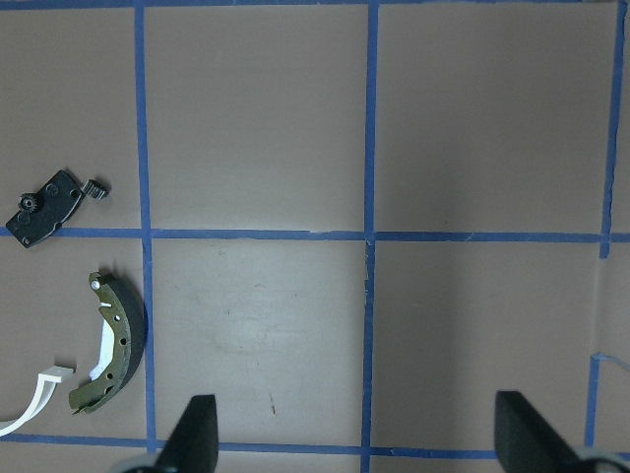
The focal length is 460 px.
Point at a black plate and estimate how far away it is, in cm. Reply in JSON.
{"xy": [44, 206], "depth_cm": 47.5}
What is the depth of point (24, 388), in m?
0.517
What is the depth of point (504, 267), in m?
0.478
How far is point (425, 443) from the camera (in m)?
0.508
